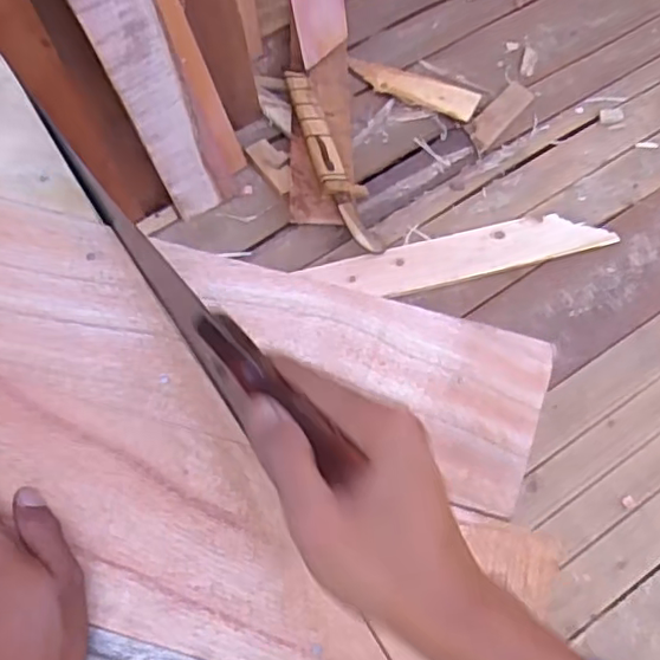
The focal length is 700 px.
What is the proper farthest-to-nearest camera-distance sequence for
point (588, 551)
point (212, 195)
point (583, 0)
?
1. point (583, 0)
2. point (212, 195)
3. point (588, 551)

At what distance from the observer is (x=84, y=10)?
1015mm

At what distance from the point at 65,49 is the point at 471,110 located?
827 millimetres

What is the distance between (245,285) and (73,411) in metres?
0.133

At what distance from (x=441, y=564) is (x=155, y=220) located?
120.7 cm

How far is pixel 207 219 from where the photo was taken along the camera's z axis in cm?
138.1

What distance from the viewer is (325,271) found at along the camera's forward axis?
132.8 cm

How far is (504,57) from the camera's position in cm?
158.5

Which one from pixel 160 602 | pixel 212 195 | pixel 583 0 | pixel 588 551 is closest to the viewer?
pixel 160 602

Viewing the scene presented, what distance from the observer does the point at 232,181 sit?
54.58 inches

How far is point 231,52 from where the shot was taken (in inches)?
52.42

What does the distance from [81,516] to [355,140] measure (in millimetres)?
1202

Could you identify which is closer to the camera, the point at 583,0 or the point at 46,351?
the point at 46,351

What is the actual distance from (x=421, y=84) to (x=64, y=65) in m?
0.768

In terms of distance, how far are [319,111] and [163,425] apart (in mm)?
1149

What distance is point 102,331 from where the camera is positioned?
45.5 cm

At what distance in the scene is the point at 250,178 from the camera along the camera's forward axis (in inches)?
55.96

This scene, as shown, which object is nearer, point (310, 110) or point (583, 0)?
point (310, 110)

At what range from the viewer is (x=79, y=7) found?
1009mm

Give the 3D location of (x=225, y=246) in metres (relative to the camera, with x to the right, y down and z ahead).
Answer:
(-0.208, -0.166, 1.391)

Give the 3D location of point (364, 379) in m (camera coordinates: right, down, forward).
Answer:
(0.022, 0.031, 0.448)

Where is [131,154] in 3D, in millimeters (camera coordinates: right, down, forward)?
(-364, -322, 1286)

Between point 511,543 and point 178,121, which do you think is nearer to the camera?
point 511,543
